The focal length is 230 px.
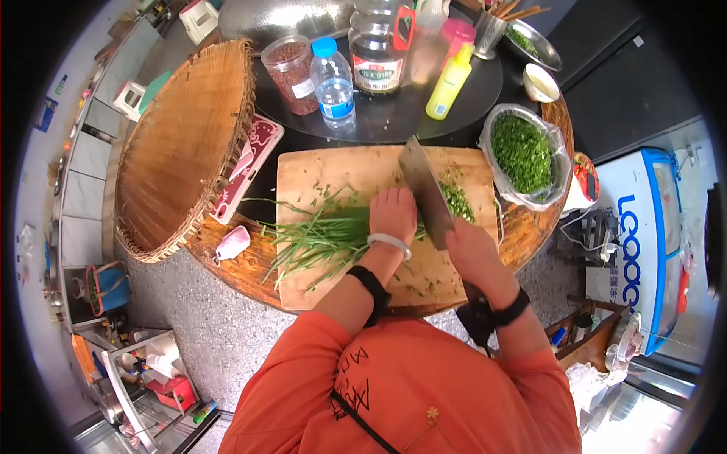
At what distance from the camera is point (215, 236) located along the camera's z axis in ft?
1.450

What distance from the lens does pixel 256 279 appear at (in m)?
0.442

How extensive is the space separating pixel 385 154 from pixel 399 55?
0.668 feet

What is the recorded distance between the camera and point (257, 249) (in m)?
0.436

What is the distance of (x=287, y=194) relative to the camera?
0.426 meters

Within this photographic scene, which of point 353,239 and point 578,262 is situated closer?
point 353,239

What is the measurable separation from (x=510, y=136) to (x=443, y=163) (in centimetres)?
17.4

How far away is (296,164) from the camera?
1.386 ft

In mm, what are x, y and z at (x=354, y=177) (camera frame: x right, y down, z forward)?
(-29, -119, 424)

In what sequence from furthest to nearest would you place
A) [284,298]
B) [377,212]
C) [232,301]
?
[232,301]
[284,298]
[377,212]

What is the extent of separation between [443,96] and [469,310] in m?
0.382

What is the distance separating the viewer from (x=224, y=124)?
40.2cm

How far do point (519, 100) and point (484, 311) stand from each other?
604 mm

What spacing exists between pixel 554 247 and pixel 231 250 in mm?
1803

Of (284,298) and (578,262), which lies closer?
(284,298)

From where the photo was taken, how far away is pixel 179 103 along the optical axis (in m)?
0.426

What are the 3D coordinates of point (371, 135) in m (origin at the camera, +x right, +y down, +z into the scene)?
(0.005, -0.286, 0.583)

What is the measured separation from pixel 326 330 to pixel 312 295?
16.1 centimetres

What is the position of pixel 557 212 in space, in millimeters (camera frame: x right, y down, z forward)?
(509, -78, 474)

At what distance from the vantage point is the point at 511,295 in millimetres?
251

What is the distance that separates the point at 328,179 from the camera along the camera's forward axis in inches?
16.67

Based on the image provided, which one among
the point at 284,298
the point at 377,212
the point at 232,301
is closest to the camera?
the point at 377,212
